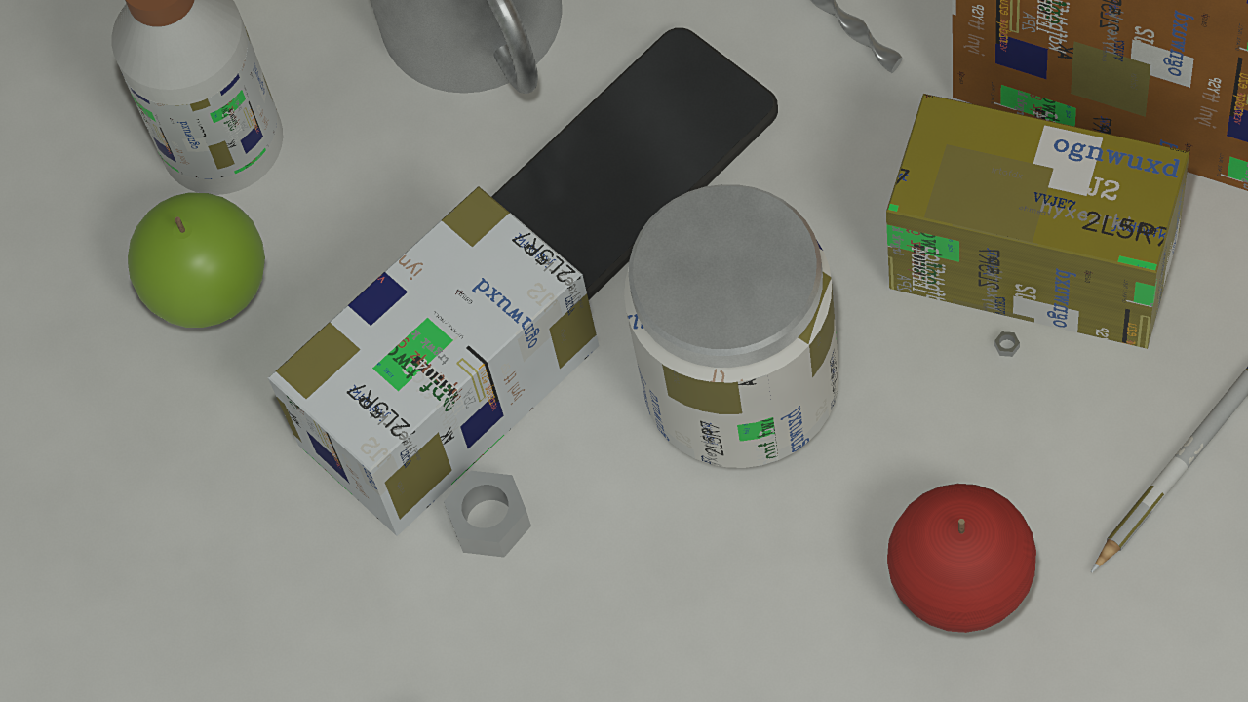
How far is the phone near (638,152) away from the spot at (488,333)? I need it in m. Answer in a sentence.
That's roughly 0.15 metres.

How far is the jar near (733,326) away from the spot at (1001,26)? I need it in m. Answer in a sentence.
That's roughly 0.20 metres.

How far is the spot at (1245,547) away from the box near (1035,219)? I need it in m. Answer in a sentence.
That's roughly 0.17 metres.

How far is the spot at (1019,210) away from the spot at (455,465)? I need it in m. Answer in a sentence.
That's roughly 0.27 metres.

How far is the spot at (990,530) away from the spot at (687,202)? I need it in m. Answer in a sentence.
That's roughly 0.19 metres.

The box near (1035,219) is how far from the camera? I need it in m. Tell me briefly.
Estimated at 1.33 metres.

